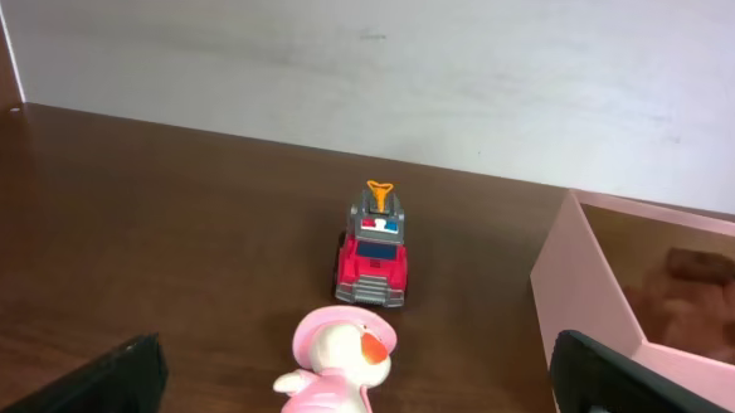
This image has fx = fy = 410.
1. Which has the larger depth value, point [599, 113] or point [675, 296]?
point [599, 113]
2. How far apart are point [614, 336] and point [599, 113] in real space, point to point?
17.1 inches
3. How much further from the camera does point [418, 302] appear to be than point [614, 336]?
4.8 inches
4. Tell me how far into the scene point [585, 210] sits, measured from the camera.
13.9 inches
5. What's the range from the camera to point [303, 120]?
23.7 inches
6. how far between point [585, 210] and point [303, 120]
15.7 inches
